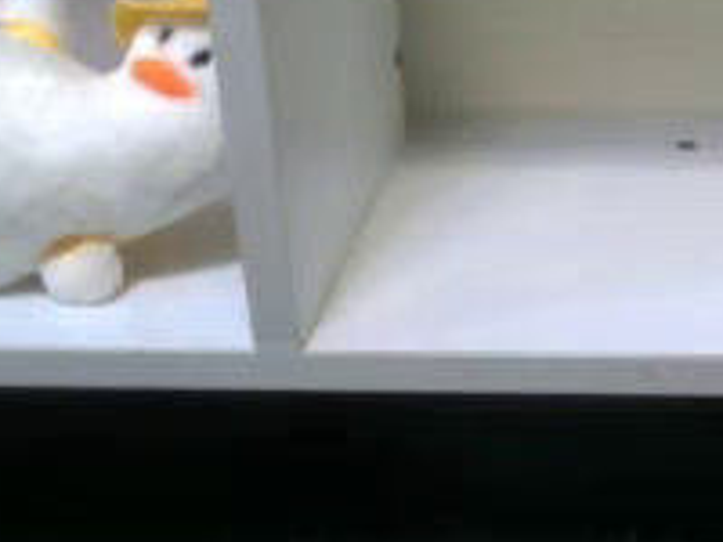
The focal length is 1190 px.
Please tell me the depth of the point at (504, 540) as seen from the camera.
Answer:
369 mm
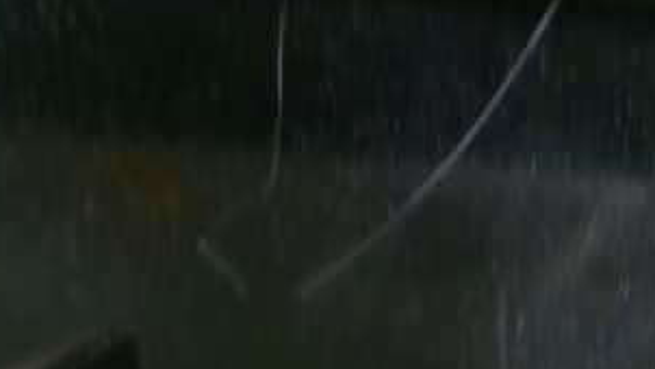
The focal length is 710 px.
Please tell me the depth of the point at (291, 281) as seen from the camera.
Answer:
248 mm
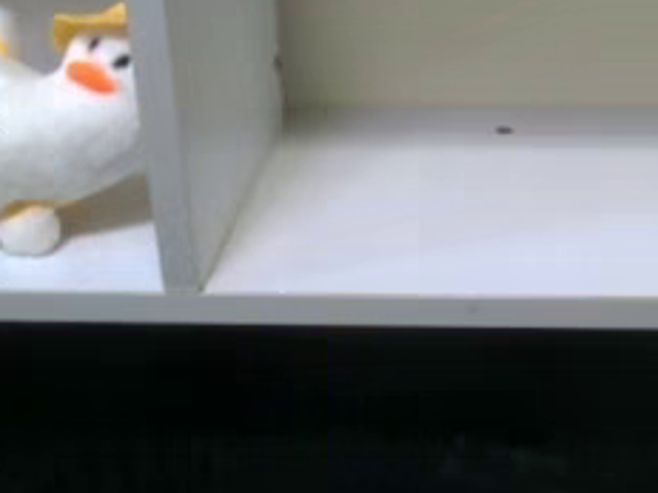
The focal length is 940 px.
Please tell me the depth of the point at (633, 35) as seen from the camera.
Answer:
444 mm
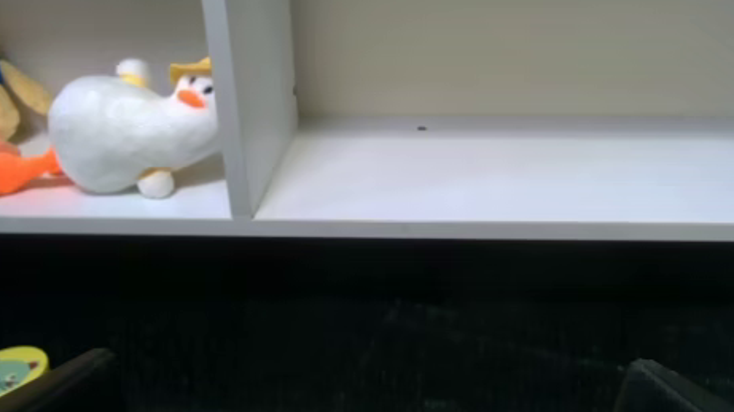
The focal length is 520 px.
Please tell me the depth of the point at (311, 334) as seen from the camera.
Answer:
347 mm
